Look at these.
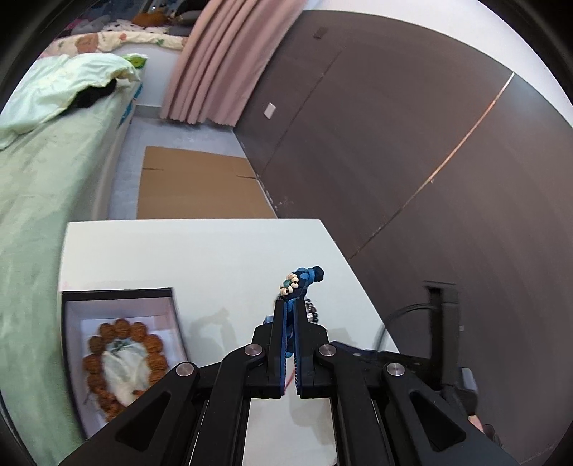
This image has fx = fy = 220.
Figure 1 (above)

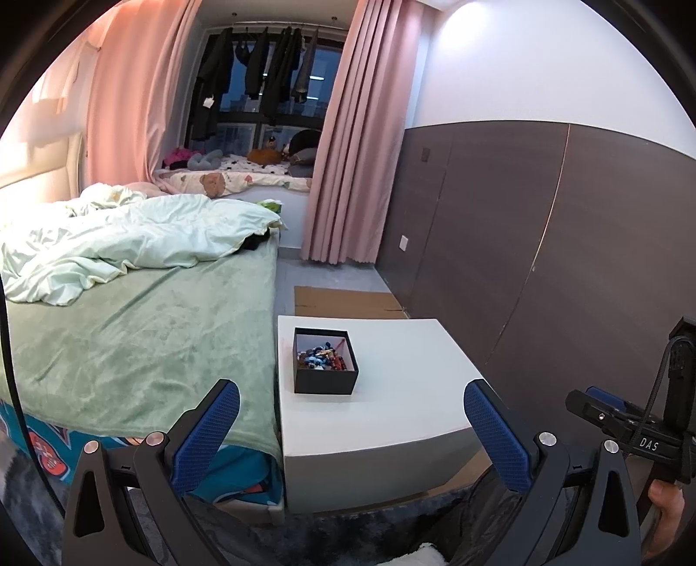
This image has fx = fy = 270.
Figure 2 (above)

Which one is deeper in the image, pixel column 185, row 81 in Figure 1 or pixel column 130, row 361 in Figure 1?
Pixel column 185, row 81 in Figure 1
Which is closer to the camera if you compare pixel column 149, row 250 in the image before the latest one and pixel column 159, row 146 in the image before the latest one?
Pixel column 149, row 250 in the image before the latest one
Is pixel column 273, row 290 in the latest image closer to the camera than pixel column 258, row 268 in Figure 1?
No
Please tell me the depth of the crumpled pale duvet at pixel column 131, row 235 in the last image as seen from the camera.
Around 659 mm
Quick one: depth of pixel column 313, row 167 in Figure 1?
Around 933 mm
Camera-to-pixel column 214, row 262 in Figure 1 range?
Around 267 mm
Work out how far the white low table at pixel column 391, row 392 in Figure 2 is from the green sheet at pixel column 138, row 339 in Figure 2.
Around 531 mm
